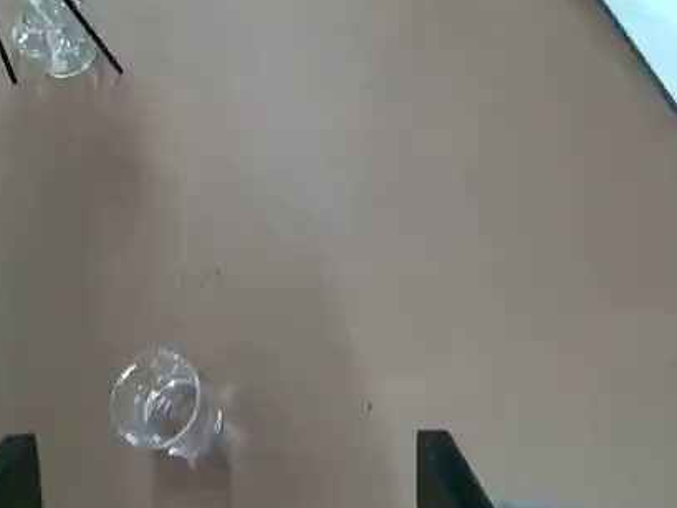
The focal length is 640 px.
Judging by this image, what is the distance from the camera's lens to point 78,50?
1.951ft

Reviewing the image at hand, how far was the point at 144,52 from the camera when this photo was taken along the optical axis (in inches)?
24.00

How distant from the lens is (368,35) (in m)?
0.594

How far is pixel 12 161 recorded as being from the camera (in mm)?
569

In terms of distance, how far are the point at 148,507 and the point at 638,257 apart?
15.36 inches

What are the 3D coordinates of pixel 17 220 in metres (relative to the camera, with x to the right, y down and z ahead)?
(-0.285, -0.029, 0.541)

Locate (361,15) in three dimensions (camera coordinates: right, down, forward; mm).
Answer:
(22, -228, 604)

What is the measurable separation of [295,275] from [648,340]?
0.250m

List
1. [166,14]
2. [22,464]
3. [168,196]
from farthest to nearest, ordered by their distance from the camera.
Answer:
[166,14] → [168,196] → [22,464]

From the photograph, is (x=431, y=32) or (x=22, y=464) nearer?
(x=22, y=464)

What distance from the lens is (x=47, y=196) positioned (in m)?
0.549

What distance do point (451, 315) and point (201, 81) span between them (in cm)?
31.4

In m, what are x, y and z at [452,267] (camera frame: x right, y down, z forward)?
(0.084, 0.009, 0.495)

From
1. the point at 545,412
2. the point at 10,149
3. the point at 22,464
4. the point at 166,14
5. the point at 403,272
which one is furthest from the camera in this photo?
the point at 166,14

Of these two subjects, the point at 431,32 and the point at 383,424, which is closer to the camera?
the point at 383,424

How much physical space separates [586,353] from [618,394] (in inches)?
1.25

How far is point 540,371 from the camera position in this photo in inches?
18.13

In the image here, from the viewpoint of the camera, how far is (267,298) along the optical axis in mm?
496

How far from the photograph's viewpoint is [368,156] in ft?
1.771

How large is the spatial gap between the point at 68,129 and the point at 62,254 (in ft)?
0.430

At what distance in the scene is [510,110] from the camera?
1.800ft

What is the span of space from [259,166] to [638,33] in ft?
1.149

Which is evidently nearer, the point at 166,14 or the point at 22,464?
the point at 22,464
